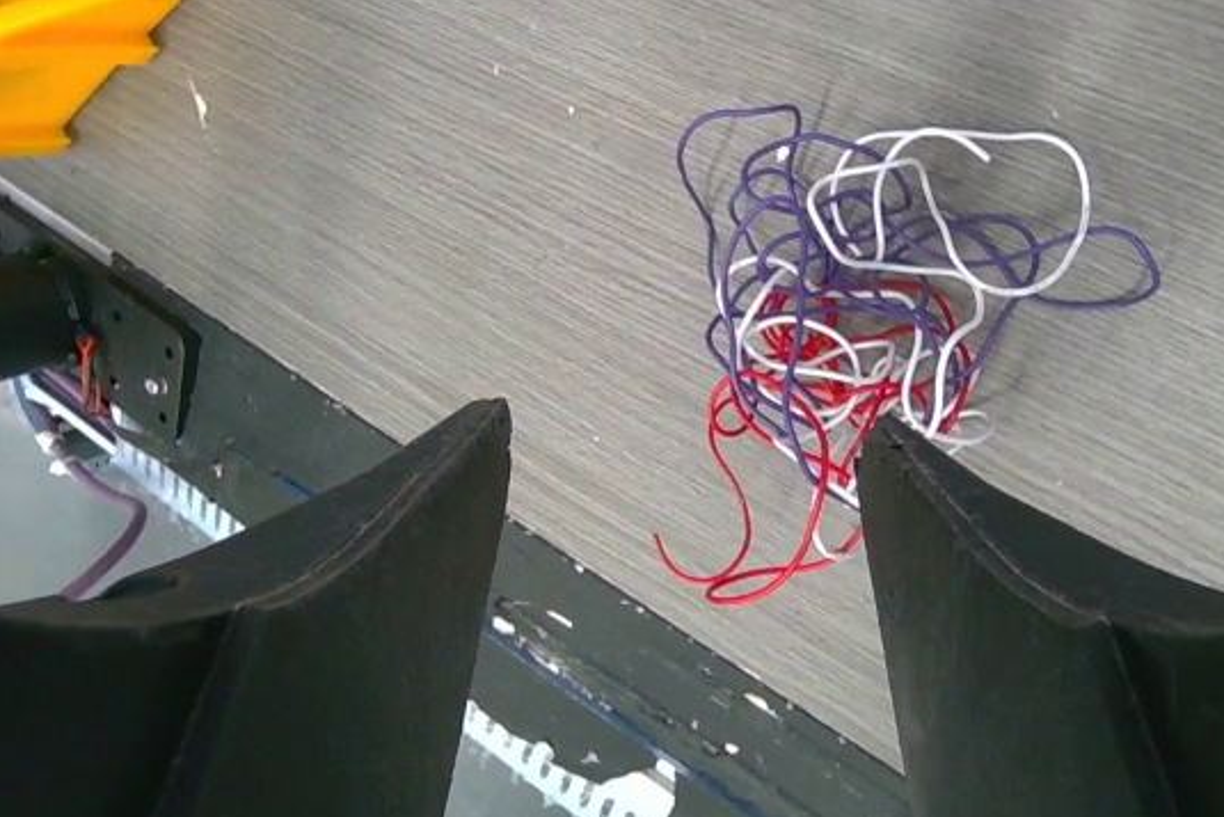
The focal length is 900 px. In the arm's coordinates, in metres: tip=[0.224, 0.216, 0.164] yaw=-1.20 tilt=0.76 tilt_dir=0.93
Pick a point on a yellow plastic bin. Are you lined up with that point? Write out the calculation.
Yellow plastic bin: pixel (69, 35)
Spot straight below the gripper: (902, 273)
Gap right in the image ≈ -0.331 m
Gap up in the image ≈ 0.074 m
Image right, in the arm's axes = (cos(yaw), sin(yaw)) = (cos(-1.20), sin(-1.20)) = (0.362, -0.932)
Image up, in the arm's axes = (-sin(yaw), cos(yaw)) = (0.932, 0.362)
Move = gap right * image right + gap up * image up = -0.331 * (0.362, -0.932) + 0.074 * (0.932, 0.362) = (-0.051, 0.335) m
Target = tip + move = (0.224, 0.216) + (-0.051, 0.335) = (0.173, 0.551) m
Distance to move = sqrt((-0.051)^2 + 0.335^2) = 0.339 m
Lined up (within 0.02 m)? 0.339 >= 0.02, so no
